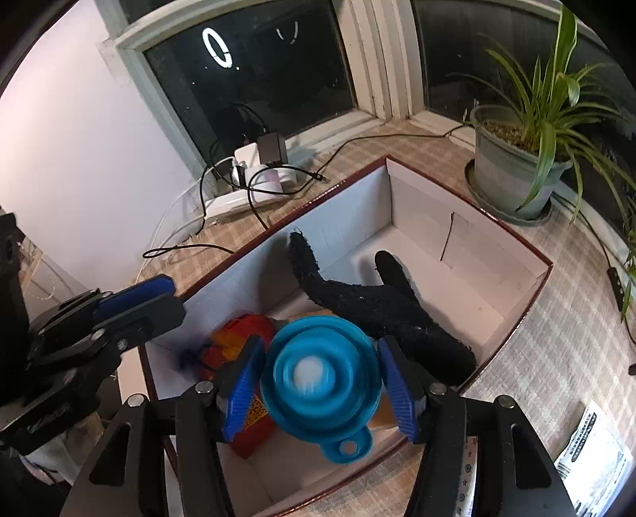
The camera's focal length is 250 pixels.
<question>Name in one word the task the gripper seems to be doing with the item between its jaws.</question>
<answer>Grasping</answer>
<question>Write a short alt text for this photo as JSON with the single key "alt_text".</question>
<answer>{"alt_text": "A gripper with blue-tipped jaws over an open box on a checked tablecloth, near a window and a potted plant"}</answer>
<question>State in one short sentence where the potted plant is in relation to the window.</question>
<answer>The potted plant is next to the window.</answer>
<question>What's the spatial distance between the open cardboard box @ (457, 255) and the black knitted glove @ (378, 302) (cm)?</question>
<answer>12.1 cm</answer>
